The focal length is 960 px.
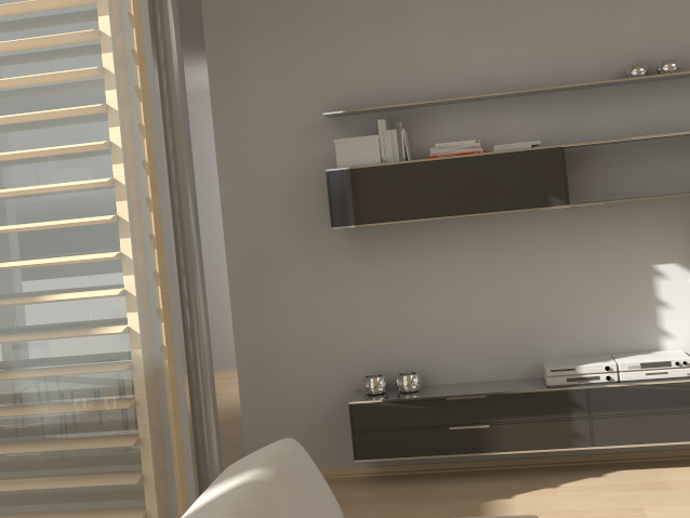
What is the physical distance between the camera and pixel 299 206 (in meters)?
5.24

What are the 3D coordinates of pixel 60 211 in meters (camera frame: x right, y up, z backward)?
(-0.93, 0.16, -3.10)

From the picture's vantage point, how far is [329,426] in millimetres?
5308

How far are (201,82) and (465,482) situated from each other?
4.92m

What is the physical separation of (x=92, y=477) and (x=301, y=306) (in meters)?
2.21

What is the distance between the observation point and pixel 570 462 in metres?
5.14

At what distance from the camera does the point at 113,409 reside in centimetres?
342

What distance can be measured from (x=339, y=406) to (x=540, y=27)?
7.53ft

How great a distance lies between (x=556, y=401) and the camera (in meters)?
4.84

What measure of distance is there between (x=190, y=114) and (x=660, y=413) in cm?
575

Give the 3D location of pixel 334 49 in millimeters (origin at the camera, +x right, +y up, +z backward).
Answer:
(-56, 1141, -5160)

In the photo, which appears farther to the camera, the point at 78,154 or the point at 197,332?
the point at 197,332

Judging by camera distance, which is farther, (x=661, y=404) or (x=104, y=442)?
(x=661, y=404)

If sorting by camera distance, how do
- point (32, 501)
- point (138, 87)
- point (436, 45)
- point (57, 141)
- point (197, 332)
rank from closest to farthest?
point (32, 501) < point (57, 141) < point (138, 87) < point (197, 332) < point (436, 45)

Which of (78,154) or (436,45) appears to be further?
(436,45)

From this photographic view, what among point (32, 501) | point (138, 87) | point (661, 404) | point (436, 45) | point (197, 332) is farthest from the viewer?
point (436, 45)

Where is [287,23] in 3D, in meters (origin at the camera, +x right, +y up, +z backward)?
(-0.32, 1.29, -5.18)

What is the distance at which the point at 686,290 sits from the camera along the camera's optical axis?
5.01 m

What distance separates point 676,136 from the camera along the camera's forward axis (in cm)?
491

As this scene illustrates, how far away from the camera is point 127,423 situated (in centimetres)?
355

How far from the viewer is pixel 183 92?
4393mm

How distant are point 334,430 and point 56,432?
2514 mm

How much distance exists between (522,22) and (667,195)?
3.83 feet
